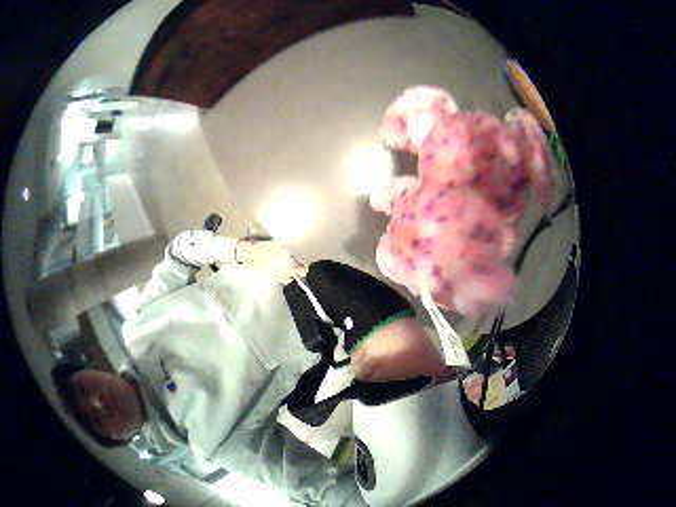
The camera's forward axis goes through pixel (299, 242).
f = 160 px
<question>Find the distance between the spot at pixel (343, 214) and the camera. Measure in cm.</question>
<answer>16.2cm</answer>
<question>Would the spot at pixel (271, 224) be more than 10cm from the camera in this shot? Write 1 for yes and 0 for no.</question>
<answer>1</answer>
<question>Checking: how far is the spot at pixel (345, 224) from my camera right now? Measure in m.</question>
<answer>0.164m</answer>
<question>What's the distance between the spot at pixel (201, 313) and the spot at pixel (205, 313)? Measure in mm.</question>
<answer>10mm</answer>
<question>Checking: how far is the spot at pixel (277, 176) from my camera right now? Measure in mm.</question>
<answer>183mm</answer>
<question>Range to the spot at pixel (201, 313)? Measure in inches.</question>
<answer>12.5in</answer>
